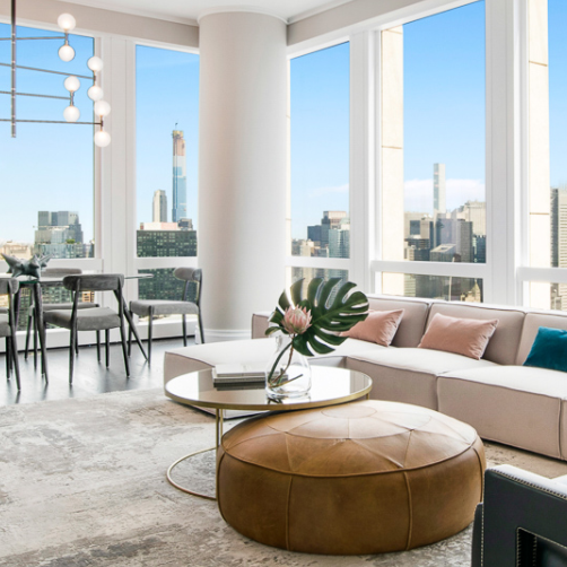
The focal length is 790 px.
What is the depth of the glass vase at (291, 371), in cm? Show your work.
Opposite edges: (288, 343), (288, 398)
Physical size: about 25.0 cm
Size in the image = 398 - 343 = 55 px
Distance = focal length * physical size / size in the image = 790 * 25.0 / 55 = 359.1 cm
